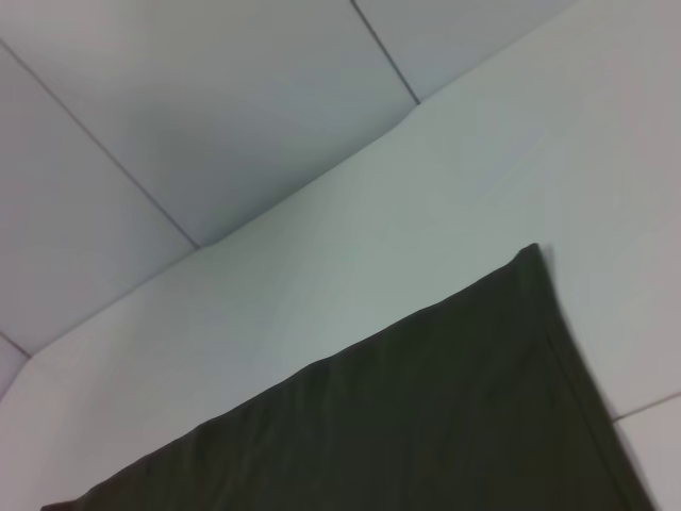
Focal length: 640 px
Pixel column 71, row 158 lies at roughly 0.873 m from the camera.
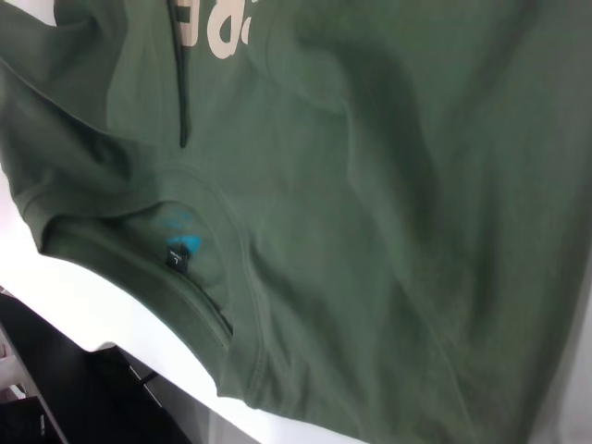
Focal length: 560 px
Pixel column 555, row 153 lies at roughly 0.182 m from the camera.
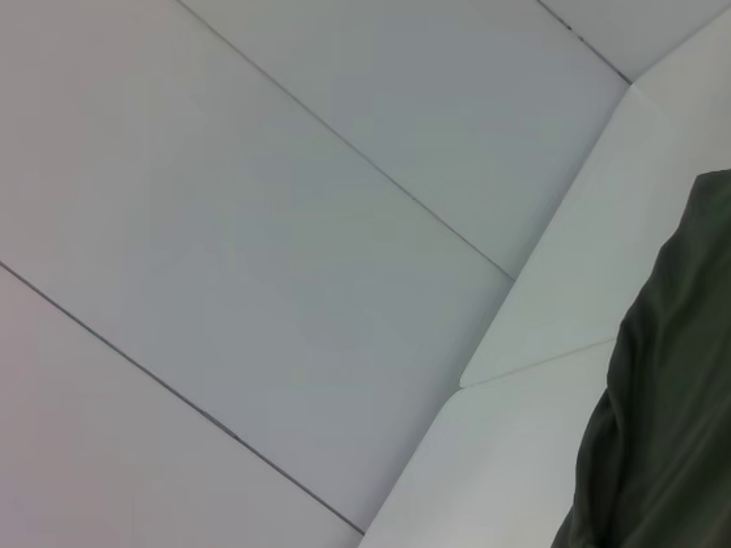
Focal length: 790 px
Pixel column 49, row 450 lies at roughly 0.858 m from the camera.
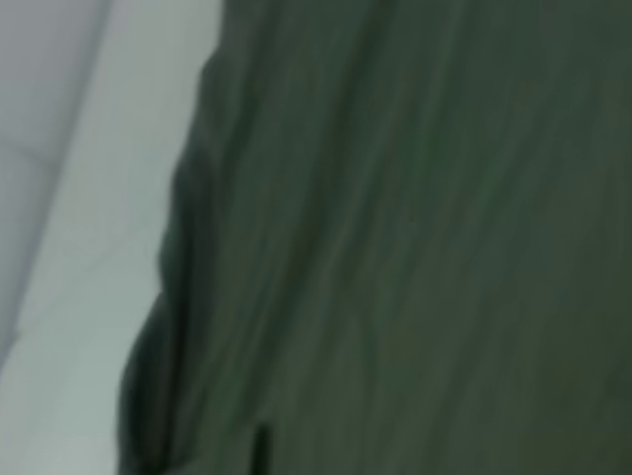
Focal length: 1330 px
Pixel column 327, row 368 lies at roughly 0.523 m from the camera.
